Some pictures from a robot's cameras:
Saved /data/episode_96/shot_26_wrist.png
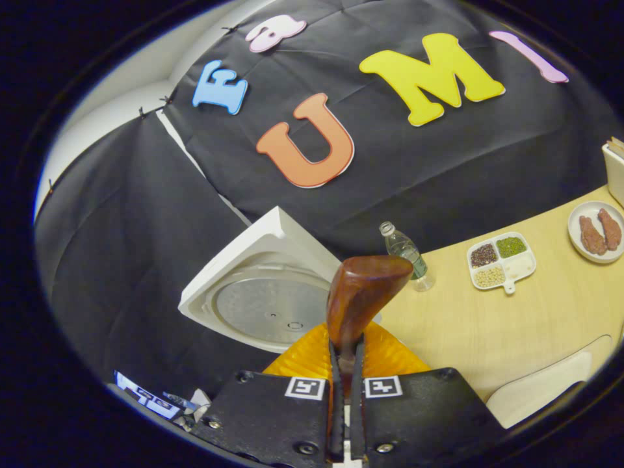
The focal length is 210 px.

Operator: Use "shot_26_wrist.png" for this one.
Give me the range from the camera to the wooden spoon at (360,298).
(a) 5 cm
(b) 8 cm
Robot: b
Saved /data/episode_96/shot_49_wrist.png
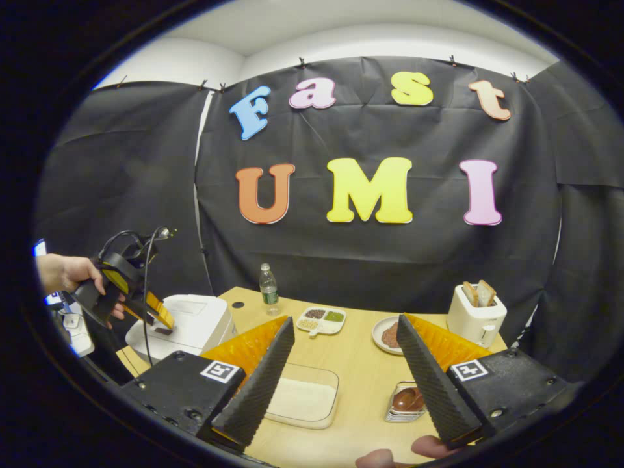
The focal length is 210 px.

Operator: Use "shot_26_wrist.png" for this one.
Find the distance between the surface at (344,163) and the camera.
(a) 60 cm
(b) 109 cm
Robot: a
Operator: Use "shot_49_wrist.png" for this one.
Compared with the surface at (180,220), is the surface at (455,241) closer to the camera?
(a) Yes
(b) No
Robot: a
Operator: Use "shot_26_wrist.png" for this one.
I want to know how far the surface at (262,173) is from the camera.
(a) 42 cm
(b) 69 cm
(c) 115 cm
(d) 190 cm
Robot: b
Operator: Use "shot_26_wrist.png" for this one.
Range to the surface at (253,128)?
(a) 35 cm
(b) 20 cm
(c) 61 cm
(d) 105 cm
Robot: c
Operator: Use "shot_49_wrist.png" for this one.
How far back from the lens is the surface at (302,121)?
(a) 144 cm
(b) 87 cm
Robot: b
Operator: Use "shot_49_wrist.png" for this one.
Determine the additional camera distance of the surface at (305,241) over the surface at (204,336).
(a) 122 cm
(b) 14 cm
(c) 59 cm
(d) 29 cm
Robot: c
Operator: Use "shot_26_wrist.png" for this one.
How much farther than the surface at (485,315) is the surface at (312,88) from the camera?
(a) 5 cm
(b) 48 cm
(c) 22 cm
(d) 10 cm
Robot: c
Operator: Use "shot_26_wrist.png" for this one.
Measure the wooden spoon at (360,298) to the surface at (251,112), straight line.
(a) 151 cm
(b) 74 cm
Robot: b
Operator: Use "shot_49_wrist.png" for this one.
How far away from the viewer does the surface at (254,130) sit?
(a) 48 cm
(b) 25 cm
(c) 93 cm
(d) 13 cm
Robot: c
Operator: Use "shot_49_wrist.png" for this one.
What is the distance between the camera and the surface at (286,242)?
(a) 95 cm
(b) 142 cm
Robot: a
